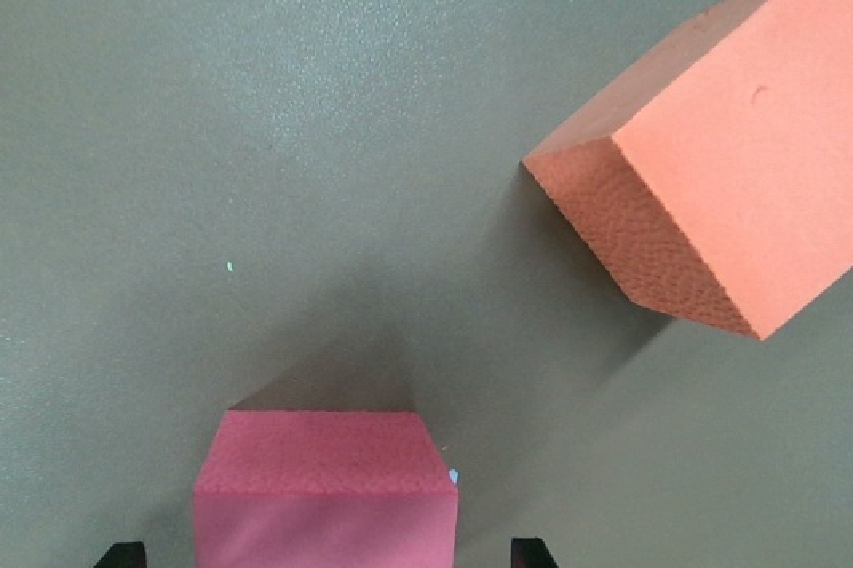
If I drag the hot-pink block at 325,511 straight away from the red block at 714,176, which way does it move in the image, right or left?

Left

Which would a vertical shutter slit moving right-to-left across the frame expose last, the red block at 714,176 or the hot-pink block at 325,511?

The hot-pink block

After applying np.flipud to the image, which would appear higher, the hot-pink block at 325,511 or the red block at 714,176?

The hot-pink block

